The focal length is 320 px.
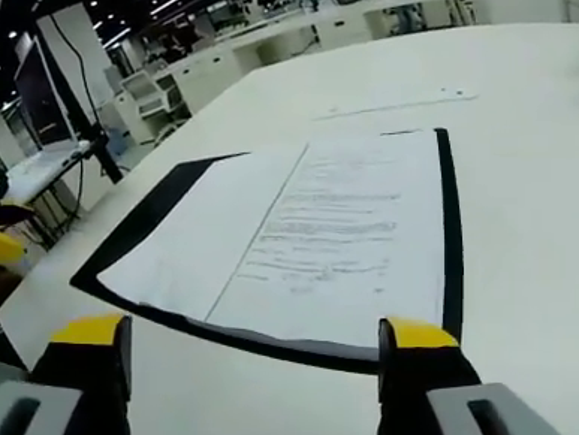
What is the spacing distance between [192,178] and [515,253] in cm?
48.0

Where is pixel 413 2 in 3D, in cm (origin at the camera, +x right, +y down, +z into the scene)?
(96.5, -151.0, 177.8)

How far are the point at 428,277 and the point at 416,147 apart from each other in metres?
0.194

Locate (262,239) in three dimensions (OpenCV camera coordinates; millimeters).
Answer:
(-27, 23, 320)

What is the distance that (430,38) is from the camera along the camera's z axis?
765mm

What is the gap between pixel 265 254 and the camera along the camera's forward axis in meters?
0.302

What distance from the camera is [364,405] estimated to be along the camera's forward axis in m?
0.173

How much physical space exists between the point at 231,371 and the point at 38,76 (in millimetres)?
647

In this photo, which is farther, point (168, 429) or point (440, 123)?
point (440, 123)

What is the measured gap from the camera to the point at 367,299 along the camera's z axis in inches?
8.86

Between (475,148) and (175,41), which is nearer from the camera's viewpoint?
(475,148)

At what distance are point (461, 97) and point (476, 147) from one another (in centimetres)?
15.6

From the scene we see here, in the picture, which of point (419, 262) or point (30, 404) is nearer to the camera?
point (30, 404)

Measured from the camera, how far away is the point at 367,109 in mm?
506

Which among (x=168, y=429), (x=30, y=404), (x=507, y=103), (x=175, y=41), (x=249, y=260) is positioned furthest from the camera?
(x=175, y=41)

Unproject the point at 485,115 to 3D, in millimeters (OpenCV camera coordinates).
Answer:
(283, -133, 369)

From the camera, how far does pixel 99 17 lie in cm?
386.7

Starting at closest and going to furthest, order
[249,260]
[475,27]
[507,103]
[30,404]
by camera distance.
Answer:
[30,404] < [249,260] < [507,103] < [475,27]

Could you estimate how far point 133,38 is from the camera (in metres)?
4.363

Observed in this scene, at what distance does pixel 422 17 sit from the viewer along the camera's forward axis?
12.409ft

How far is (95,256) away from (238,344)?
323mm

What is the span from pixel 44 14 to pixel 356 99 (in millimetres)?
5151

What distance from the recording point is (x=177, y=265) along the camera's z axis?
0.335 m
